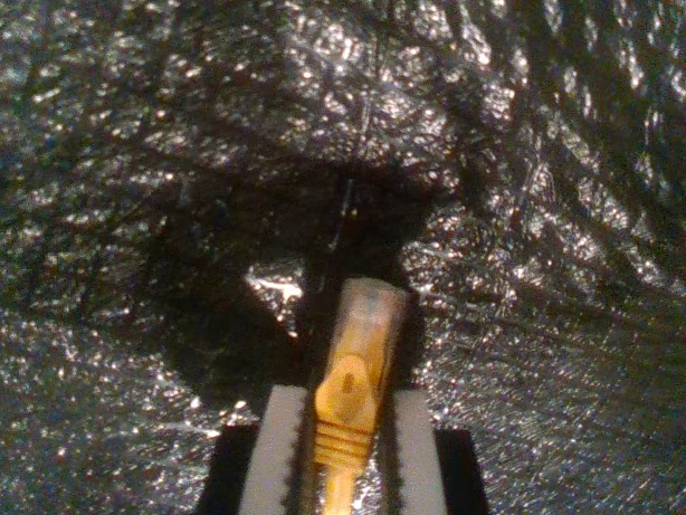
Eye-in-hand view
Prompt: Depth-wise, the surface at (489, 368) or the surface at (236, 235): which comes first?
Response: The surface at (236, 235) is in front.

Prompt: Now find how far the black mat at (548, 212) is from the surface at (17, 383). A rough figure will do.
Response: roughly 109mm

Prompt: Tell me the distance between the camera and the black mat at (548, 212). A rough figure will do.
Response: Somewhere near 139mm.

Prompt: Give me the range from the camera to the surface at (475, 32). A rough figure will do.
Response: It's 121mm away.

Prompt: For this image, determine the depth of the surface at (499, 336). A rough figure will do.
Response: Estimated at 148mm.

